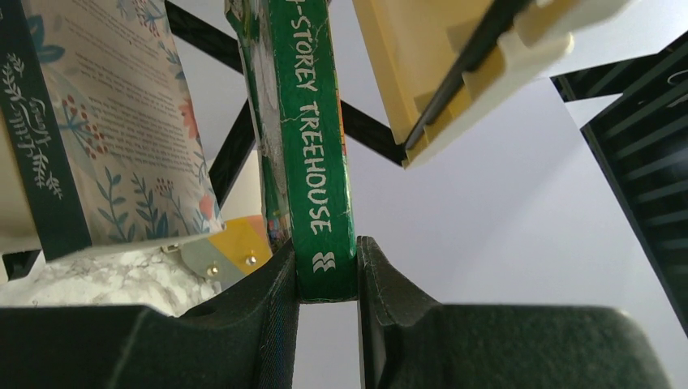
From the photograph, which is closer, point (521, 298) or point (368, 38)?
point (368, 38)

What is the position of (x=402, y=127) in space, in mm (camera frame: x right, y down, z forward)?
(51, -65, 321)

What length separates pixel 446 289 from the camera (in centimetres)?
80.8

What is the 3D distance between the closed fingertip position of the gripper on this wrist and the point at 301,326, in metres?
0.743

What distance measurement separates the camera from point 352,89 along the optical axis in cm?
73.5

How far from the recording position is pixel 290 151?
0.127 meters

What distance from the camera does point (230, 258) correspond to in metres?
0.670

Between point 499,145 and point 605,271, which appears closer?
point 605,271

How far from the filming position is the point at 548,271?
2.559 feet

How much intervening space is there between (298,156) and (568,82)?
3.131m

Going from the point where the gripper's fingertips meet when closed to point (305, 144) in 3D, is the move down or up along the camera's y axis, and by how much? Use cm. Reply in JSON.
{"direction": "up", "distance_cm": 3.8}

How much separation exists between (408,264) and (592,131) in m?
2.371

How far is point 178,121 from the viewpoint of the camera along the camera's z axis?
0.251 meters

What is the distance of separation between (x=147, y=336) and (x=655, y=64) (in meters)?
2.629

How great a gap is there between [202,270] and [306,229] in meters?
0.635

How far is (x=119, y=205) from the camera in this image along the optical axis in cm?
16.5

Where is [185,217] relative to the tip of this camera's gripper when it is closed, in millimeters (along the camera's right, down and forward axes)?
(-94, -7, 71)

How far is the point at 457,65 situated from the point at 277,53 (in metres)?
0.069

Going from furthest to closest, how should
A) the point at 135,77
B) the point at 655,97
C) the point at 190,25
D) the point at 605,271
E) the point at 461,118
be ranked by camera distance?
the point at 655,97 > the point at 605,271 > the point at 190,25 > the point at 135,77 > the point at 461,118

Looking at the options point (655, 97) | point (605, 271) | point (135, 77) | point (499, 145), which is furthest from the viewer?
point (655, 97)

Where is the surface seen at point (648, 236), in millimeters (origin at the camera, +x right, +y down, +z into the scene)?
(1830, 226, 2112)

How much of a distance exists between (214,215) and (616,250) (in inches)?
33.97

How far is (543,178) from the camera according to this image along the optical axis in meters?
0.833

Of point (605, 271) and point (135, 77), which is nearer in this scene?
point (135, 77)

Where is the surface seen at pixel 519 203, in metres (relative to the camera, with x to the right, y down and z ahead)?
(0.408, 0.009, 0.828)

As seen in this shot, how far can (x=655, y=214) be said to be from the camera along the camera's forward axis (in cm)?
204.5

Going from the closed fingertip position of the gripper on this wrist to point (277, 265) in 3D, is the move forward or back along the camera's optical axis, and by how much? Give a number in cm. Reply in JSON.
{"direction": "back", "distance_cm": 4.3}
